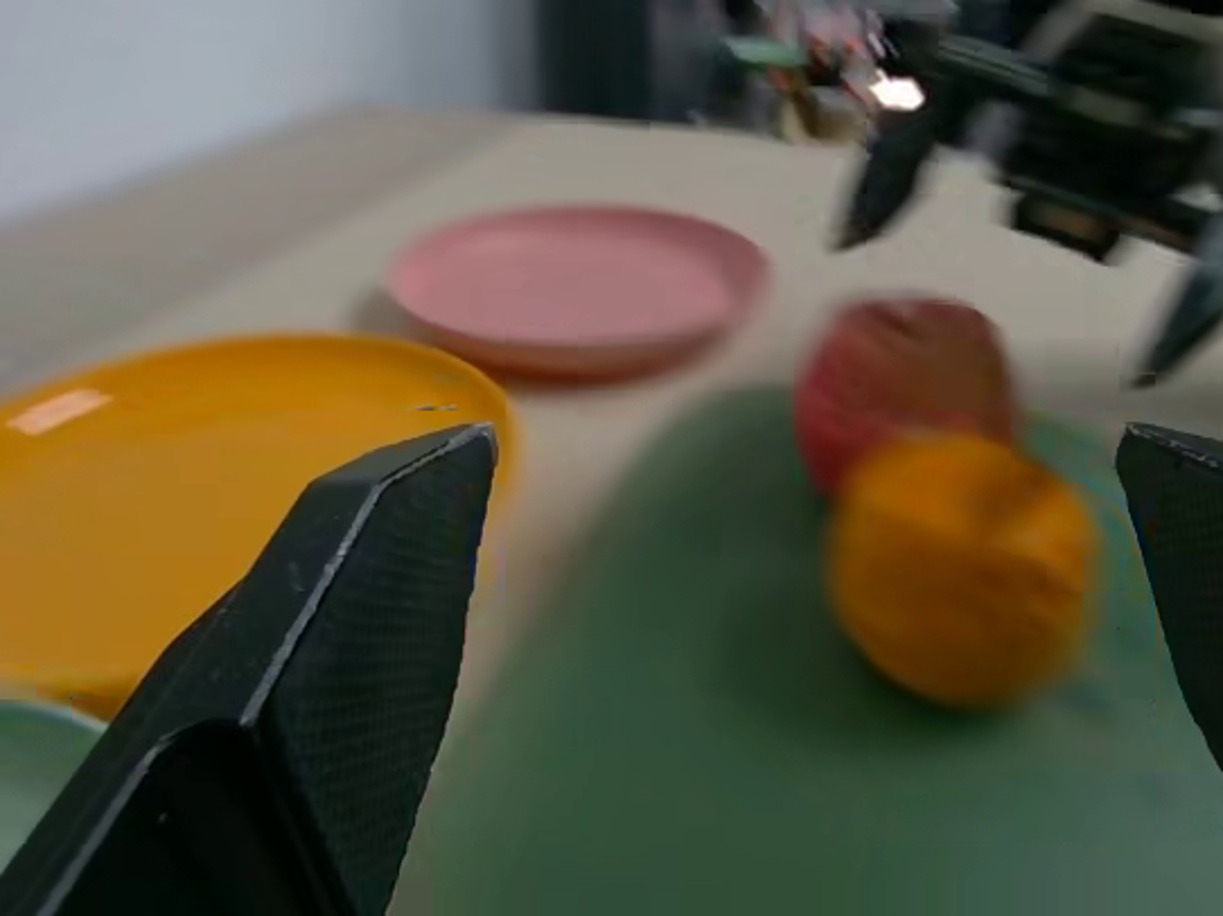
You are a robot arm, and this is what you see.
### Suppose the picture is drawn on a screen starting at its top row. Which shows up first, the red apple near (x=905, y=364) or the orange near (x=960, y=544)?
The red apple.

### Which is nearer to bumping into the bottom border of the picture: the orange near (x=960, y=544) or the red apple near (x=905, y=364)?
The orange.

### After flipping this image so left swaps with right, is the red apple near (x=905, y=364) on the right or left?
Left.

